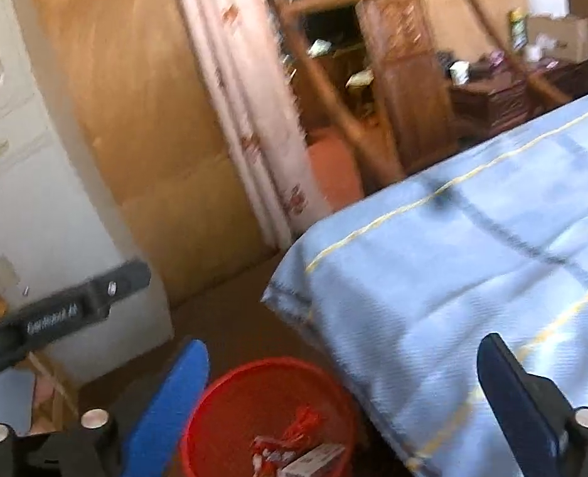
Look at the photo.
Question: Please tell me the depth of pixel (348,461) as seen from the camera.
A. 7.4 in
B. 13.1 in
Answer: B.

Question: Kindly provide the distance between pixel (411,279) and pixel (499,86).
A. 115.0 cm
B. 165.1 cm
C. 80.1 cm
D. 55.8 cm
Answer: B.

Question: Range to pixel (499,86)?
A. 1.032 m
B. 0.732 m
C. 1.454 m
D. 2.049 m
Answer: C.

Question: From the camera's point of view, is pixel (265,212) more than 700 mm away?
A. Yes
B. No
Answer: A.

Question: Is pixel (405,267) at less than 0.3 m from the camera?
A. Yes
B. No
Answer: A.

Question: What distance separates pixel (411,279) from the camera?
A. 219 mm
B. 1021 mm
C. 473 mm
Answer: A.

